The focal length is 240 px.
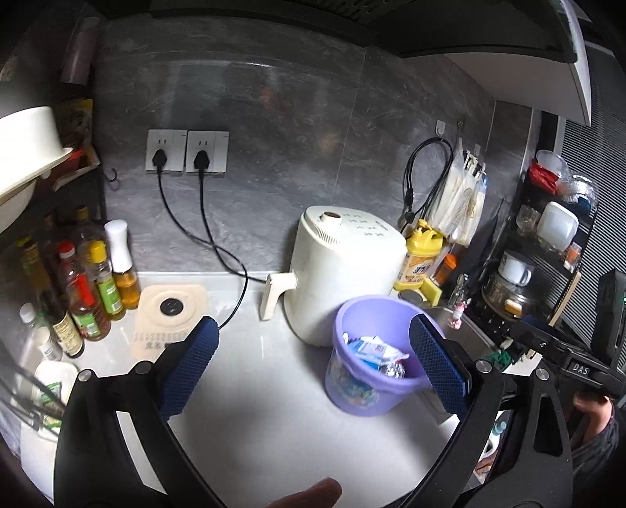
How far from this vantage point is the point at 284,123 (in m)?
0.455

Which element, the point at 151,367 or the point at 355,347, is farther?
the point at 355,347

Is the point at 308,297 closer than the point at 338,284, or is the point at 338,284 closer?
the point at 338,284

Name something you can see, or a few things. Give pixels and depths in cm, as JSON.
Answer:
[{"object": "white appliance", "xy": [344, 270], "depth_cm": 40.3}]

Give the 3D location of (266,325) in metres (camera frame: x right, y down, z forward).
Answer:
(-0.106, 0.171, 0.527)

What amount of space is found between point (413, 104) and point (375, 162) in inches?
8.07

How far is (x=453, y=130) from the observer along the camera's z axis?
596 millimetres

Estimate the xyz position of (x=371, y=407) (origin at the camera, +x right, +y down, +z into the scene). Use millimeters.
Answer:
(96, 254, 324)

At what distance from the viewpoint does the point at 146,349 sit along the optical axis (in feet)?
1.139

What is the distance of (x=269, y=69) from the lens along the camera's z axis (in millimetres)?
381

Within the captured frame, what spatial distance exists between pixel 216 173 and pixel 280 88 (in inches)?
8.78

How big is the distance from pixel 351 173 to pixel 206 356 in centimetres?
55.2

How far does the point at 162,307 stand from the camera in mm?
449

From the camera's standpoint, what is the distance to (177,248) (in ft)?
1.657

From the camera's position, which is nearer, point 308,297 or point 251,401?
point 251,401

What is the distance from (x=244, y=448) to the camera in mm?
270

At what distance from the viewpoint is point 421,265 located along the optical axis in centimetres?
72.0

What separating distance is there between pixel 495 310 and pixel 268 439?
2.407 ft
